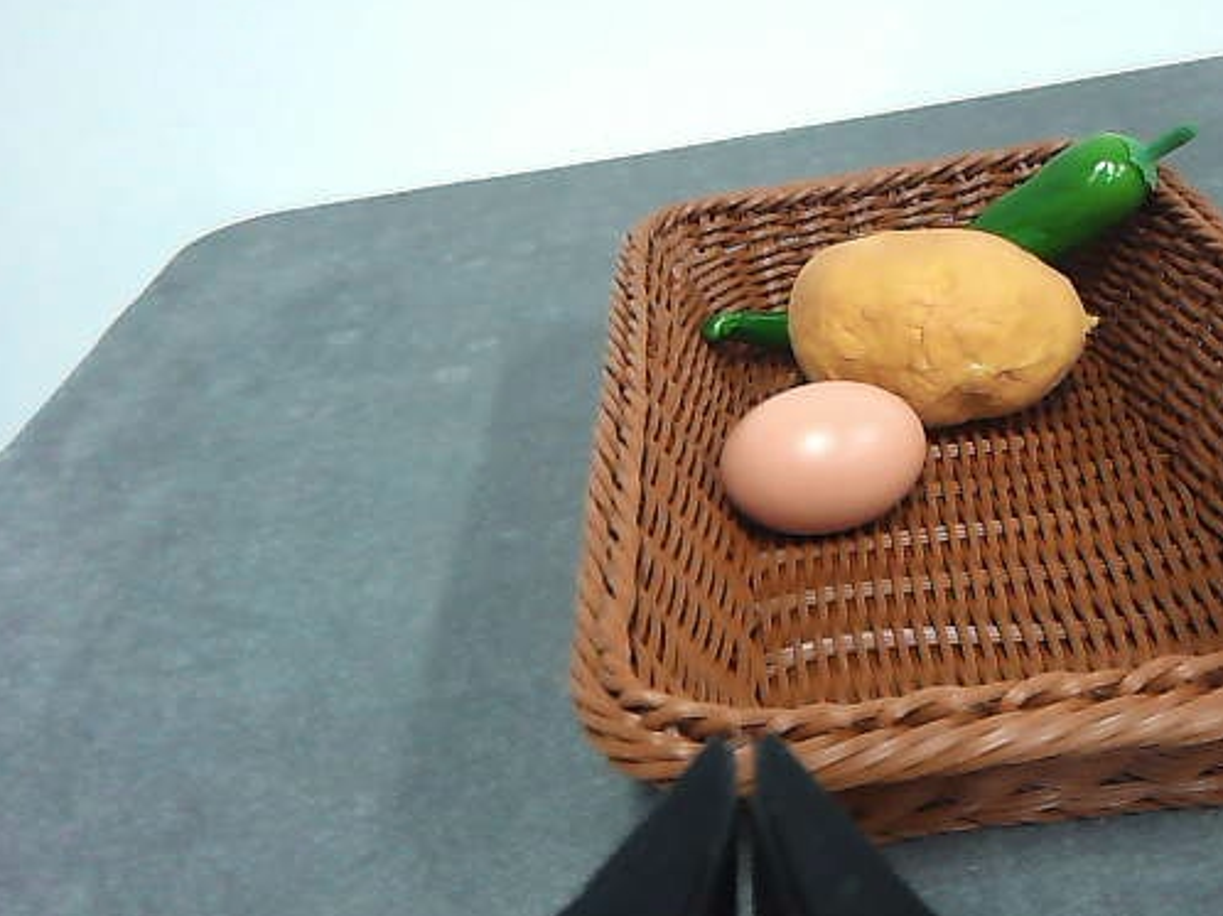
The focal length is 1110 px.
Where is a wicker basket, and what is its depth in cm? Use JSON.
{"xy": [681, 652], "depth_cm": 25.6}
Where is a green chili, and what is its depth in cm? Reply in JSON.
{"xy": [1059, 192], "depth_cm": 38.2}
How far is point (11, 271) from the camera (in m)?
0.698
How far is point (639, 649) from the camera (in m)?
0.230
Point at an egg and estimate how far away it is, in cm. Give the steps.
Position in the image: (823, 455)
Opposite edges: (722, 483), (924, 433)
Size in pixels = sqrt((924 - 722)^2 + (483 - 433)^2) = 208 px
Physical size: about 6.0 cm
Distance from the camera = focal length * physical size / size in pixels = 1110 * 6.0 / 208 = 32.0 cm
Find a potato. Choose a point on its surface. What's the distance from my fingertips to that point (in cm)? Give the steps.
Where the fingertips would meet: pixel (754, 770), depth: about 12.3 cm
Potato: pixel (941, 320), depth: about 33.3 cm
Ahead = object depth - fingertip depth = 33.3 - 12.3 = 21.0 cm
Right of the fingertips: about 5.8 cm
Down from the fingertips: about -8.4 cm
Distance = sqrt(ahead^2 + right^2 + down^2) = sqrt(21.0^2 + 5.8^2 + (-8.4)^2) = 23.3 cm
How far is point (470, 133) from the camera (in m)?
0.689
